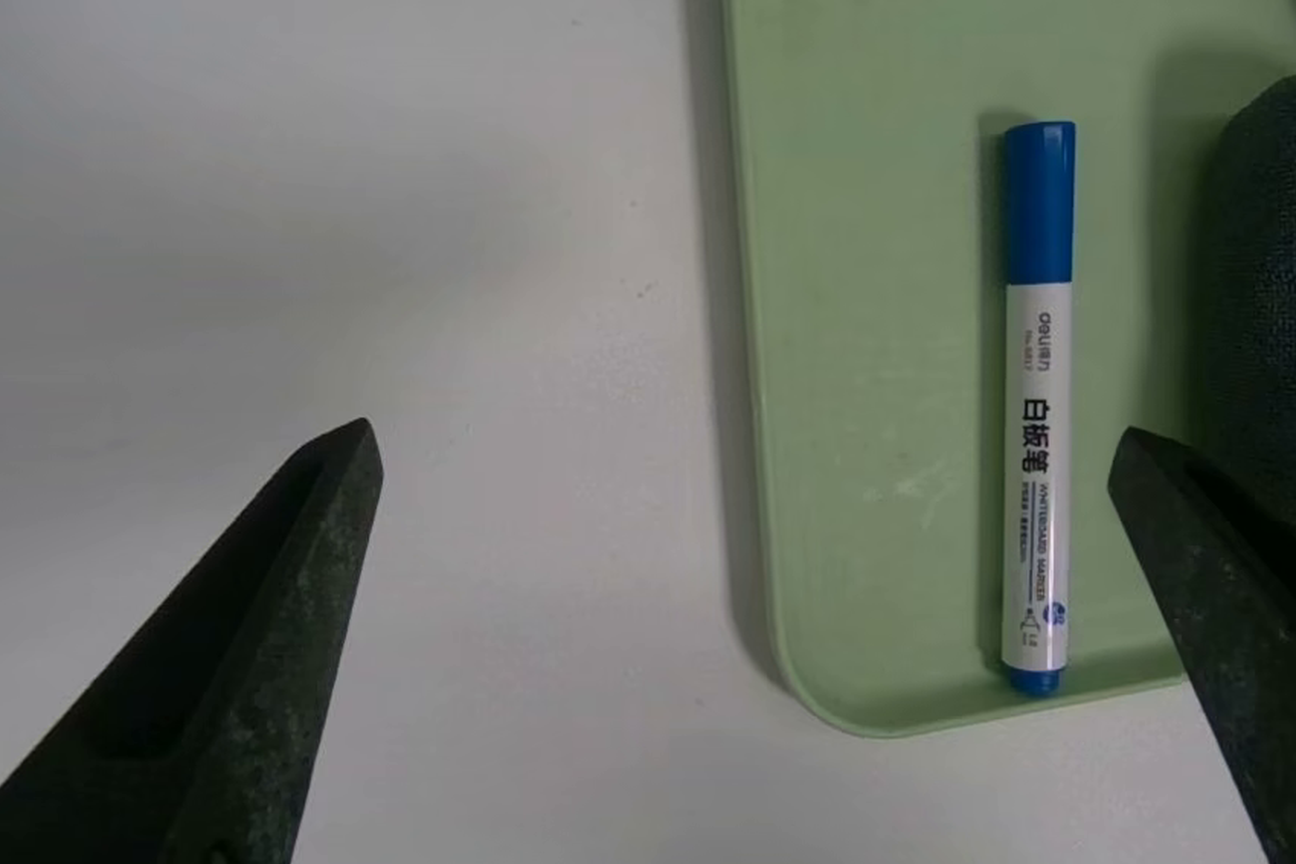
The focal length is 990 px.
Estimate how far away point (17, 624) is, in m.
0.22
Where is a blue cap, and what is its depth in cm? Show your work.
Pixel: (1039, 144)
Endpoints: (1039, 122), (1039, 282)
Apparent size = 282 - 122 = 160 px
Real size: about 3.7 cm
Distance = focal length * real size / apparent size = 990 * 3.7 / 160 = 22.9 cm
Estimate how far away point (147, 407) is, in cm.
21.5
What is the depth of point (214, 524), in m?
0.22
